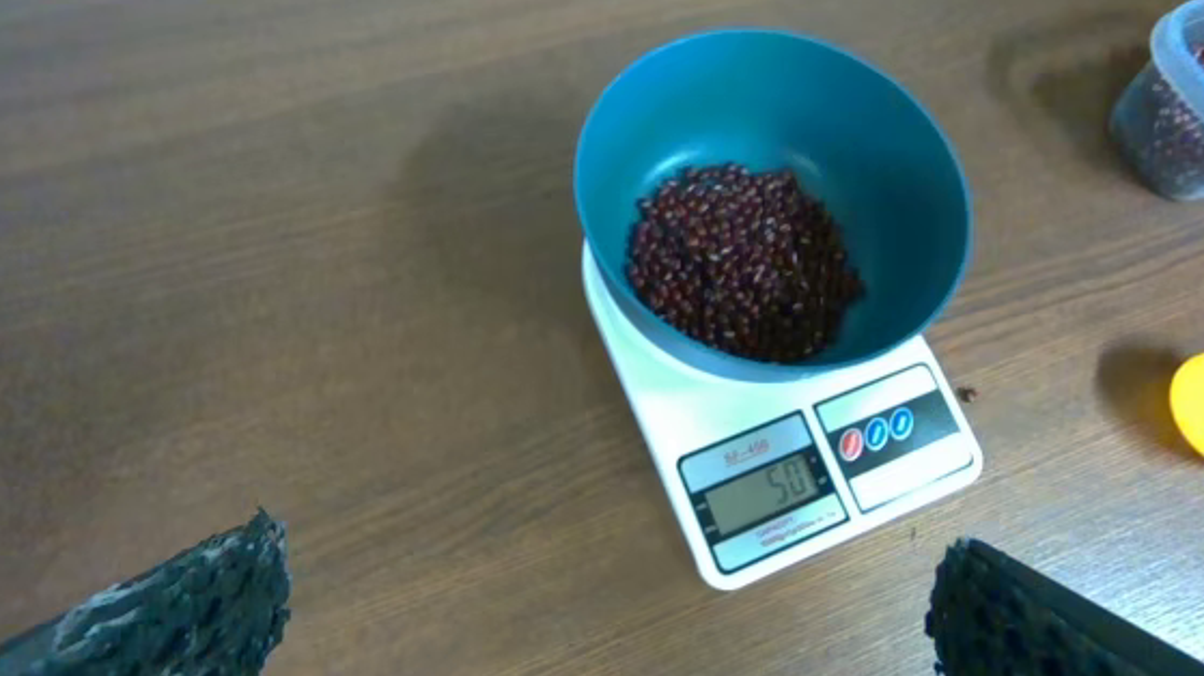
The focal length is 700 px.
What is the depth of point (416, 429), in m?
0.341
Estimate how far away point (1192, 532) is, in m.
0.355
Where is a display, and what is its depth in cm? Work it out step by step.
Position in the image: (772, 487)
Edge pixels: (714, 515), (808, 472)
Size in the image = √((808 - 714)² + (515 - 472)²) = 103 px
Physical size ≈ 5.0 cm
Distance from the camera = focal length × physical size / size in the image = 700 × 5.0 / 103 = 34.0 cm
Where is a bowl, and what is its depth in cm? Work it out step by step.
Position in the image: (757, 97)
Edge pixels: (716, 31), (829, 368)
Size in the image = √((829 - 716)² + (368 - 31)²) = 355 px
Physical size ≈ 16.6 cm
Distance from the camera = focal length × physical size / size in the image = 700 × 16.6 / 355 = 32.7 cm
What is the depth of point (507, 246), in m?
0.388
